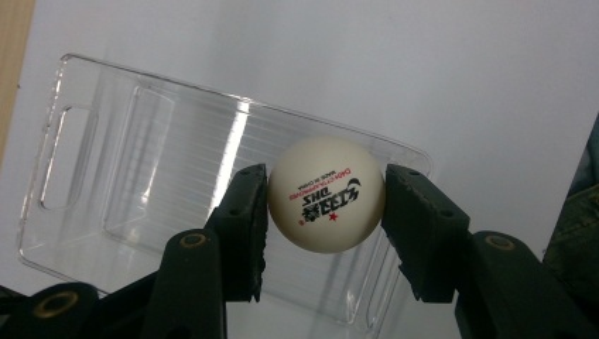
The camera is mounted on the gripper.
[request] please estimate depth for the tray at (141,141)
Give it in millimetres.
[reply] 290
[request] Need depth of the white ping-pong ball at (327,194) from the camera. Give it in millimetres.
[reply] 79
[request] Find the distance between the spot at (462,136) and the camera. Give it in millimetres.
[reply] 250
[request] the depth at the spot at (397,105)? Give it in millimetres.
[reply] 256
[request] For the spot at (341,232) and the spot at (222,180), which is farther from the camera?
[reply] spot at (222,180)
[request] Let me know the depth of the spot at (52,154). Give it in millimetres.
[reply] 308
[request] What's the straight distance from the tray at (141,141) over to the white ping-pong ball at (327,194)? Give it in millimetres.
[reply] 265
